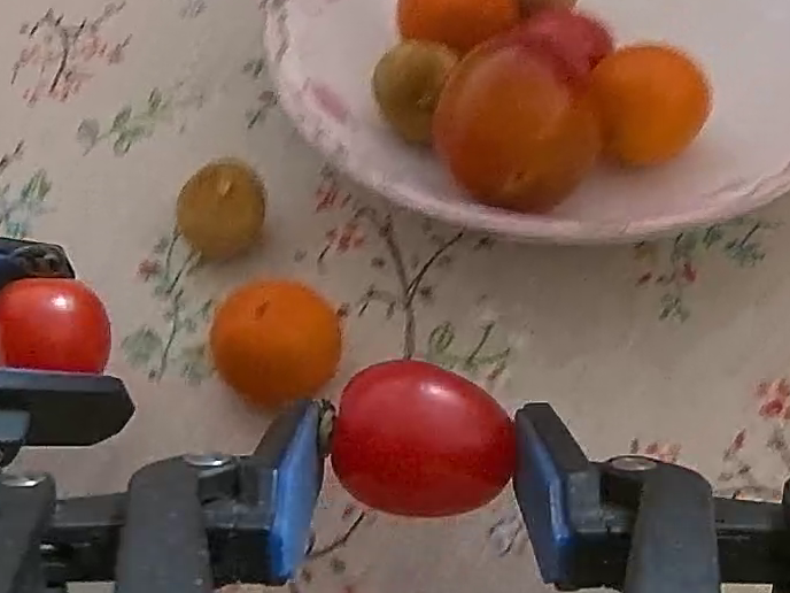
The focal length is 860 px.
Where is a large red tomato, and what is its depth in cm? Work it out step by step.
Pixel: (420, 443)
Endpoints: (423, 362), (423, 516)
Apparent span = 516 − 362 = 154 px
Physical span ≈ 2.6 cm
Depth = focal length × physical span / apparent span = 860 × 2.6 / 154 = 14.5 cm
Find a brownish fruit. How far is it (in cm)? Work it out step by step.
Pixel: (408, 81)
Endpoints: (394, 129), (424, 42)
Apparent span = √((424 − 394)² + (129 − 42)²) = 92 px
Physical span ≈ 2.5 cm
Depth = focal length × physical span / apparent span = 860 × 2.5 / 92 = 23.4 cm
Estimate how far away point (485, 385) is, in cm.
20.6
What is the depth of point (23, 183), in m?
0.263
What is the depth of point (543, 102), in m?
0.195
